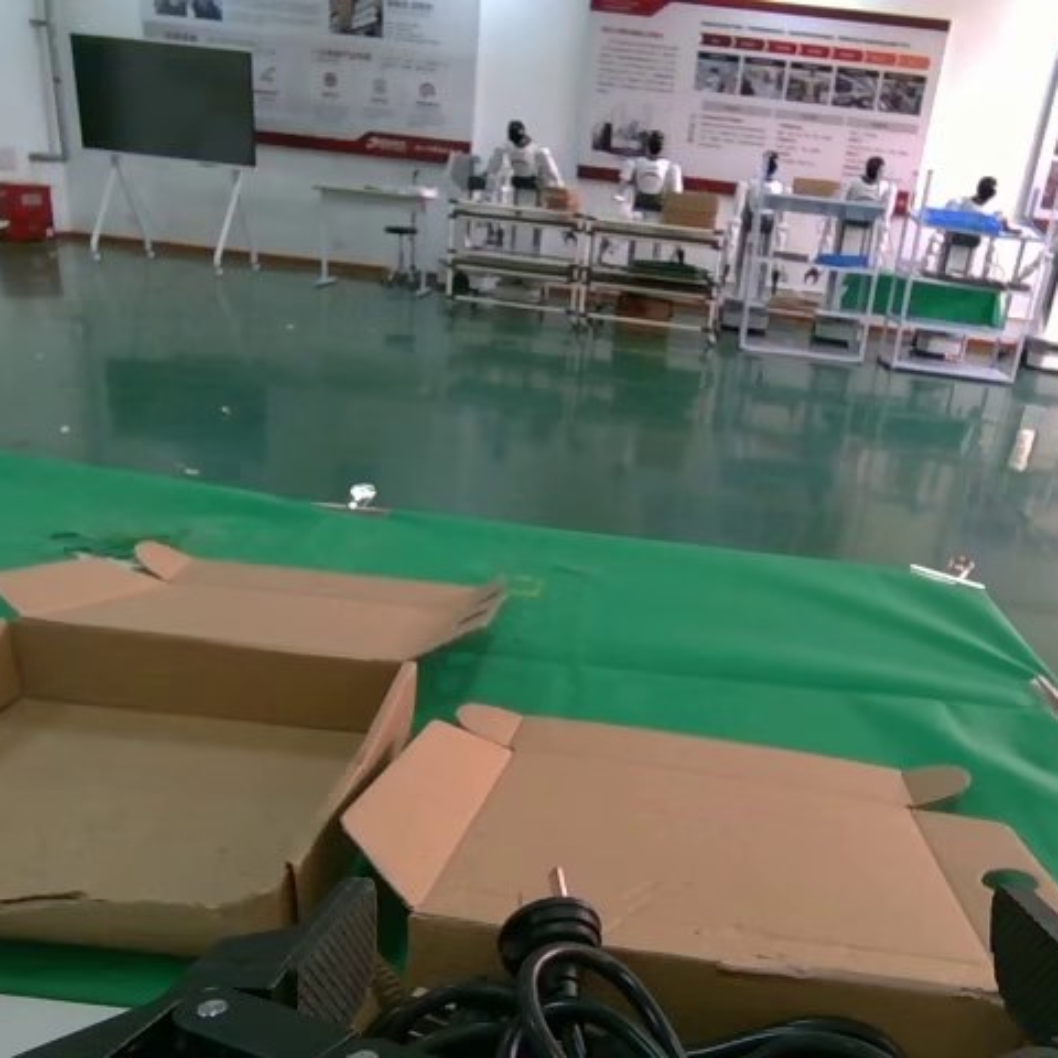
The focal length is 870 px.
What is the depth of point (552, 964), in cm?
28.4
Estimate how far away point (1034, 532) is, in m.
3.728
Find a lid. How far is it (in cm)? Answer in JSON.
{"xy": [272, 607], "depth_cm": 62.9}
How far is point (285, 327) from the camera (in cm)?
549.6
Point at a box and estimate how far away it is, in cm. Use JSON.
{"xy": [150, 748], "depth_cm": 48.2}
